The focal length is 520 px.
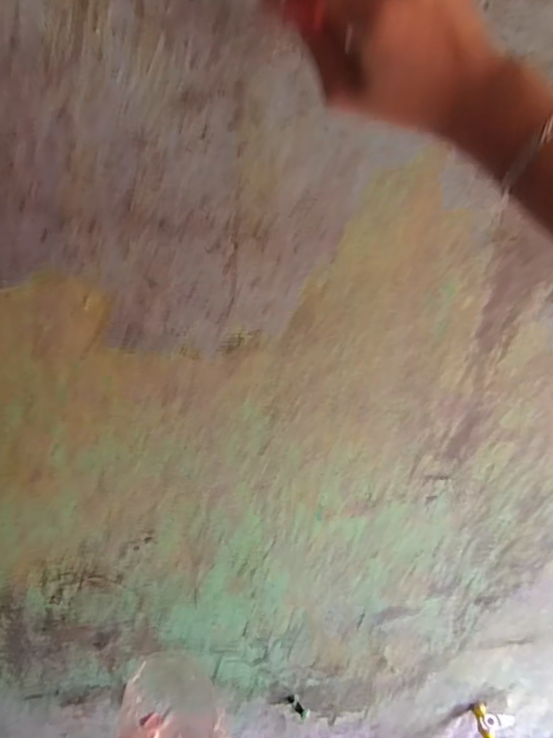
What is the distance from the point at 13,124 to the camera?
1.196 feet

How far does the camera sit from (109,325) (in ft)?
1.512

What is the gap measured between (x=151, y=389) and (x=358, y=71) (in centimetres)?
34.1

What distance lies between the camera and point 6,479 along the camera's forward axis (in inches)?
21.32

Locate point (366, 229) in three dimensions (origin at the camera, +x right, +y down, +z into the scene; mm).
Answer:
(78, -121, 455)

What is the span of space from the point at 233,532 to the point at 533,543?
451mm

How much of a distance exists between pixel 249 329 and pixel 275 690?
70.9 centimetres

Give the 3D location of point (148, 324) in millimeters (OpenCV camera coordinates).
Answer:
(-117, -40, 469)

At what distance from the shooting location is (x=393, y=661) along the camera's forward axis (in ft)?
2.917

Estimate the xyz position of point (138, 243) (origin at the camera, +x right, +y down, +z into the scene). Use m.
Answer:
(-0.114, -0.104, 0.426)

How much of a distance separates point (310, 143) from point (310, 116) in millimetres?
20

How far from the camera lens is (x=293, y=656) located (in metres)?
0.830

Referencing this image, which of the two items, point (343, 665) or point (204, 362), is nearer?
point (204, 362)

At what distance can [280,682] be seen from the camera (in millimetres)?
865

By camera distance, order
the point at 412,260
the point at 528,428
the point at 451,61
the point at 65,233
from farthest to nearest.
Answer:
the point at 528,428 > the point at 412,260 > the point at 65,233 > the point at 451,61

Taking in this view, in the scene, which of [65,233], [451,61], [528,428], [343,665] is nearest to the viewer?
[451,61]

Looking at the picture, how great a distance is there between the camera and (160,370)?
498 millimetres

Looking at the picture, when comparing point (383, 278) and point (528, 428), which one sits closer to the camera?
point (383, 278)

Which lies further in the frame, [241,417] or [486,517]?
[486,517]

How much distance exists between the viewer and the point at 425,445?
62.0 cm

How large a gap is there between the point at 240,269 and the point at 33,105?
19.4 centimetres

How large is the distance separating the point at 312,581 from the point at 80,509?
0.346m

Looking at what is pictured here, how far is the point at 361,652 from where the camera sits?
85.6 centimetres
